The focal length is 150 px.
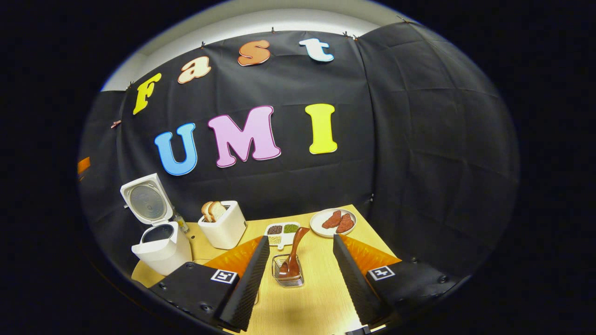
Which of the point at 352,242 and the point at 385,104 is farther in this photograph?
the point at 385,104

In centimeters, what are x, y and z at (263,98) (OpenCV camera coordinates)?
(-18.6, -43.5, 69.1)

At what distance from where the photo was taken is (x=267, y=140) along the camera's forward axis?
751 millimetres

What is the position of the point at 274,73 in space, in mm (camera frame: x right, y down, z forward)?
(-137, -618, 659)

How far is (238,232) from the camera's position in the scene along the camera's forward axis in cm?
57.1

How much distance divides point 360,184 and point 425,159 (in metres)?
0.452

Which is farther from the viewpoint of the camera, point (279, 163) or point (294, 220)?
point (279, 163)

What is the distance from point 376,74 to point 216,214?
120.8 cm

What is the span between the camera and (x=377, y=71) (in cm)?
63.8

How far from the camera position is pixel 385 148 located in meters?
0.774

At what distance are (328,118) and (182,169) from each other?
93.1 centimetres

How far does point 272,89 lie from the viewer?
68.5 cm

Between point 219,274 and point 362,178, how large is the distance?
94.2cm

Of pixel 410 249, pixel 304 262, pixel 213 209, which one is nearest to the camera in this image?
pixel 304 262

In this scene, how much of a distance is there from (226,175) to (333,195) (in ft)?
2.079

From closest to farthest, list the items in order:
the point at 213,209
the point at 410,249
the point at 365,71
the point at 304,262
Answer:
the point at 304,262 < the point at 213,209 < the point at 410,249 < the point at 365,71

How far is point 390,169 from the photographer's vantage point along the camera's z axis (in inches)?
30.19

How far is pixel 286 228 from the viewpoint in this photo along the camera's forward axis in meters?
0.622

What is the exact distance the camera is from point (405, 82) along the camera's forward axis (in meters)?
0.501

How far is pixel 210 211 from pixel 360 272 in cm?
58.1

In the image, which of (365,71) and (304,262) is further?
(365,71)

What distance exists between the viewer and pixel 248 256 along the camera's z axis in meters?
0.096

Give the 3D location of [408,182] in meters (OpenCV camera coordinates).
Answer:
(0.597, 0.069, 0.655)
